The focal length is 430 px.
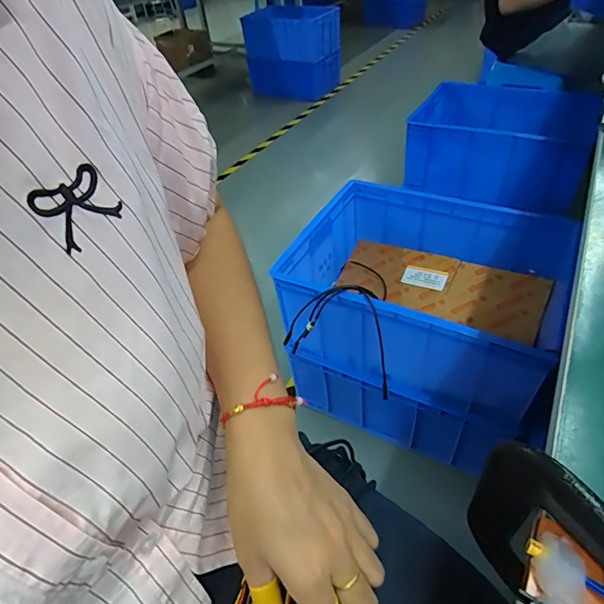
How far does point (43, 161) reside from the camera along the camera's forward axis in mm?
181

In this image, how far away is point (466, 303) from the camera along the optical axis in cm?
91.3

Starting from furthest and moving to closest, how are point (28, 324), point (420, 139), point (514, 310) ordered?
point (420, 139) → point (514, 310) → point (28, 324)

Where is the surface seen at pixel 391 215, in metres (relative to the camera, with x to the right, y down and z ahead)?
(0.224, -0.216, 1.058)

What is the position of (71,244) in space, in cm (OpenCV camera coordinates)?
(-10.0, -2.5, 18.7)

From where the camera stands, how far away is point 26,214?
0.18m

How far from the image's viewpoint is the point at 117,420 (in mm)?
195

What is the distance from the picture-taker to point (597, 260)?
578 mm

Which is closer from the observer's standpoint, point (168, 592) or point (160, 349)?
point (160, 349)

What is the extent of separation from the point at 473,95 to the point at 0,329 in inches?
61.03

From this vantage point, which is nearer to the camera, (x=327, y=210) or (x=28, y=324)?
(x=28, y=324)

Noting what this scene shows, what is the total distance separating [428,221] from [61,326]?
0.95 metres

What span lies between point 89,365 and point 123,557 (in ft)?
0.47

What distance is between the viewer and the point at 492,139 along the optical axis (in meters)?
1.20

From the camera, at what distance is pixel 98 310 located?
19.3 centimetres

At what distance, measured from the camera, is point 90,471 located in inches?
7.36

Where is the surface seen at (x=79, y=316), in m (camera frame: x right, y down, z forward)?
(-0.095, 0.006, 0.186)

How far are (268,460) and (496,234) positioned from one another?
0.85 meters

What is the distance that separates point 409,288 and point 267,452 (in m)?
0.74

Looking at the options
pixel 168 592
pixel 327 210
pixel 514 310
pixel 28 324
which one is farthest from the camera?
pixel 327 210

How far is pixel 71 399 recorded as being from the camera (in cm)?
18.2

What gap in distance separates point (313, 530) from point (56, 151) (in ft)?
0.85

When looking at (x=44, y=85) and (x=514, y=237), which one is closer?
(x=44, y=85)
